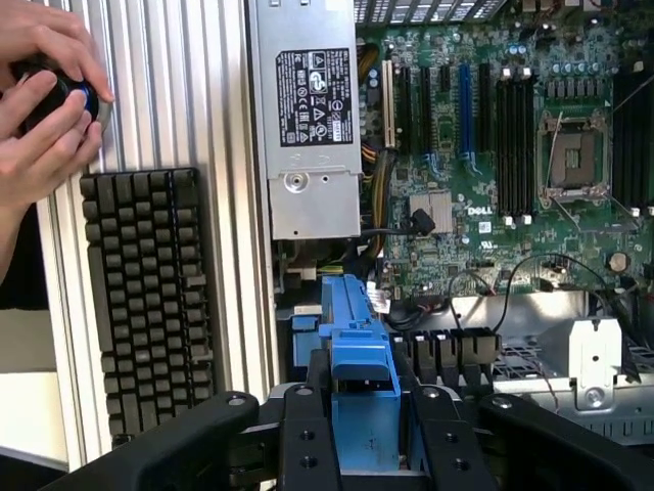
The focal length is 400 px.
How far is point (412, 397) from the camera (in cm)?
11.1
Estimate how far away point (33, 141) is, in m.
0.384
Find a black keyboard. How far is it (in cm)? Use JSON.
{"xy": [148, 280], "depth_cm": 42.3}
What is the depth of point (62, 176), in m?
0.433
